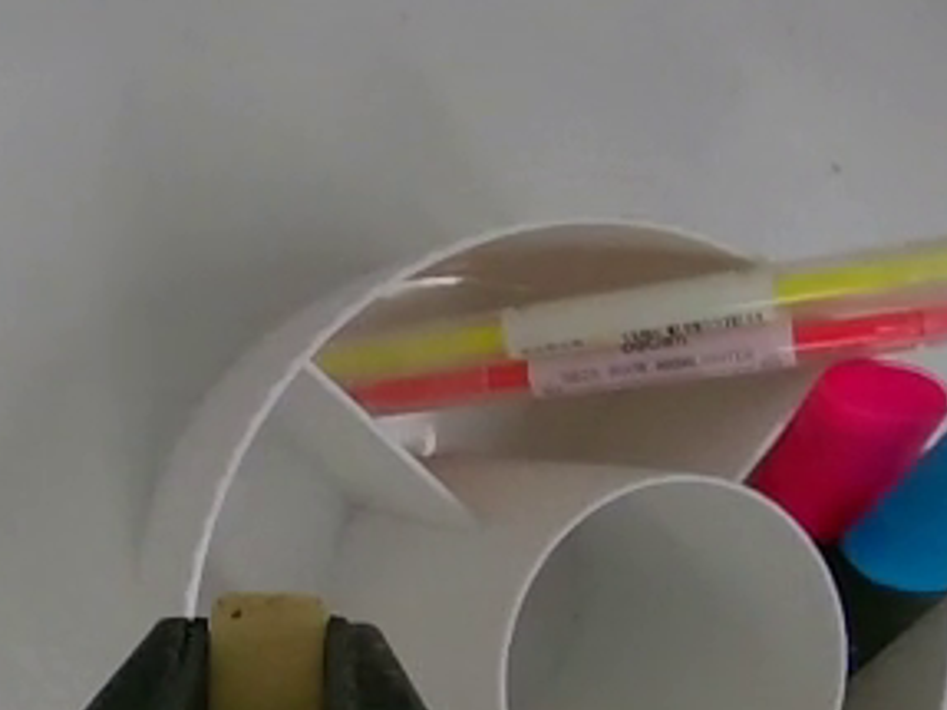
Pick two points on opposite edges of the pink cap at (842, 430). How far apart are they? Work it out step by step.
Physical size ≈ 2.1 cm
Edges: (805, 399), (898, 478)
Size in pixels = √((898 - 805)² + (478 - 399)²) = 122 px
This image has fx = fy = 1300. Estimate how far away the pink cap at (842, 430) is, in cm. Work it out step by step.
Distance from the camera = focal length · physical size / size in pixels = 1300 · 2.1 / 122 = 22.4 cm
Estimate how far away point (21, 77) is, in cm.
28.3
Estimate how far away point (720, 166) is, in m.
0.330
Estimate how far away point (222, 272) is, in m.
0.297
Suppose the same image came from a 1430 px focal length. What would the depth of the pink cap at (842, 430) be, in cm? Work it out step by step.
Distance from the camera = focal length · physical size / size in pixels = 1430 · 2.1 / 122 = 24.6 cm
